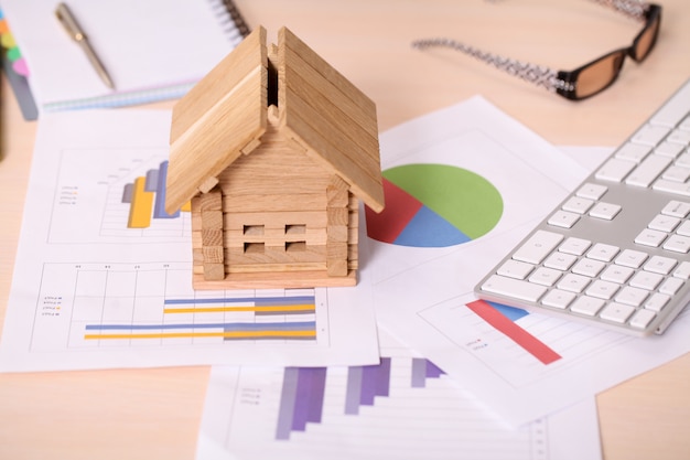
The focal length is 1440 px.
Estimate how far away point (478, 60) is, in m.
1.067
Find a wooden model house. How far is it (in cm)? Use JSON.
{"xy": [273, 169], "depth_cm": 81.0}
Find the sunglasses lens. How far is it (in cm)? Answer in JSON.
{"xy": [599, 74], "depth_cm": 102.5}
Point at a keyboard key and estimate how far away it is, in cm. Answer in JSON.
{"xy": [514, 288], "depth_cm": 83.8}
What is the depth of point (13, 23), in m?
1.070
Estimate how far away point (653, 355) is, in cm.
80.9
